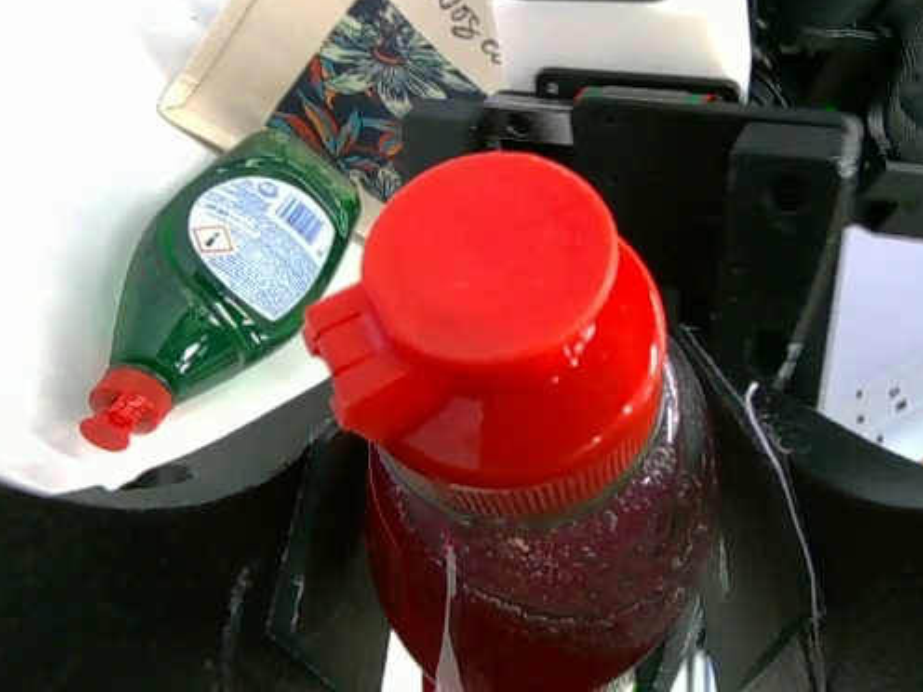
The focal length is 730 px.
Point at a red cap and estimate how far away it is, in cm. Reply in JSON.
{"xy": [494, 352], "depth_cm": 5.9}
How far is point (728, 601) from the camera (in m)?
0.098
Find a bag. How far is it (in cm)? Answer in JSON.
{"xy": [354, 21], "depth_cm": 42.7}
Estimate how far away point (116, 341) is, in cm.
31.7
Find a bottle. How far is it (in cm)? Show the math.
Position in the image: (229, 265)
Edge pixels: (142, 234), (263, 355)
Apparent size = √((263 - 142)² + (355 - 234)²) = 171 px
Real size ≈ 8.3 cm
Distance = focal length · real size / apparent size = 730 · 8.3 / 171 = 35.4 cm
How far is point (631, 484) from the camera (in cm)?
7.7
